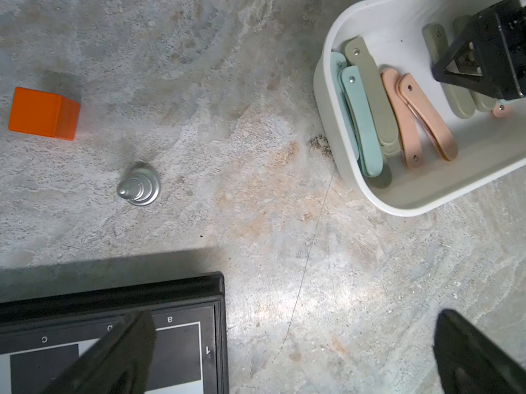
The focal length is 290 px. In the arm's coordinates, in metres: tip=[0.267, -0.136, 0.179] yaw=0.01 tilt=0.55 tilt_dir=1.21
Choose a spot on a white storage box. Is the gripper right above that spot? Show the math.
White storage box: pixel (419, 205)
Where the gripper would land: (249, 227)
Error right in the image ≈ 0.129 m
Error up in the image ≈ 0.021 m
Image right, in the arm's axes = (cos(yaw), sin(yaw)) = (cos(0.01), sin(0.01)) = (1.000, 0.010)
Image up, in the arm's axes = (-sin(yaw), cos(yaw)) = (-0.010, 1.000)
Move = error right × image right + error up × image up = 0.129 × (1.000, 0.010) + 0.021 × (-0.010, 1.000) = (0.129, 0.022) m
New position = tip + move = (0.267, -0.136) + (0.129, 0.022) = (0.396, -0.114) m
Length of the move = √(0.129² + 0.022²) = 0.131 m
Lined up (within 0.02 m)? 0.131 ≥ 0.02, so no
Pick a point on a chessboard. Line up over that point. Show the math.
Chessboard: pixel (216, 298)
Where the gripper would land: (249, 227)
Error right in the image ≈ -0.027 m
Error up in the image ≈ -0.042 m
Image right, in the arm's axes = (cos(yaw), sin(yaw)) = (cos(0.01), sin(0.01)) = (1.000, 0.010)
Image up, in the arm's axes = (-sin(yaw), cos(yaw)) = (-0.010, 1.000)
Move = error right × image right + error up × image up = -0.027 × (1.000, 0.010) + (-0.042) × (-0.010, 1.000) = (-0.027, -0.042) m
New position = tip + move = (0.267, -0.136) + (-0.027, -0.042) = (0.240, -0.178) m
Length of the move = √((-0.027)² + (-0.042)²) = 0.050 m
Lined up before the move (within 0.02 m)? 0.050 ≥ 0.02, so no
